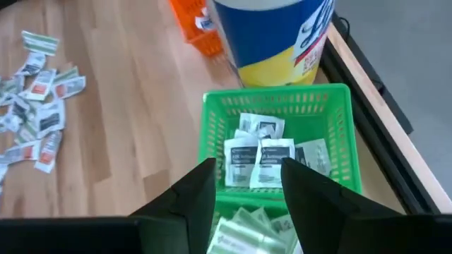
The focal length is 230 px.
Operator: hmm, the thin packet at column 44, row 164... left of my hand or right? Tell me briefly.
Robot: Left, that's it.
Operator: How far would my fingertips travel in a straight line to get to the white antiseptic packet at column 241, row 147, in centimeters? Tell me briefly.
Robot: Approximately 15.5 centimeters.
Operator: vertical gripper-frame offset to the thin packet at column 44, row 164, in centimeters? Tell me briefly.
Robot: Around 11.9 centimeters down, I think.
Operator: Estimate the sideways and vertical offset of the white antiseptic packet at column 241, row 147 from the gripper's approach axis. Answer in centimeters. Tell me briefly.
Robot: Go 0.2 centimeters right and 6.0 centimeters down.
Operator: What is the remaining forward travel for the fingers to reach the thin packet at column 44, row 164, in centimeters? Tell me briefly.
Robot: That'd be 20.3 centimeters.
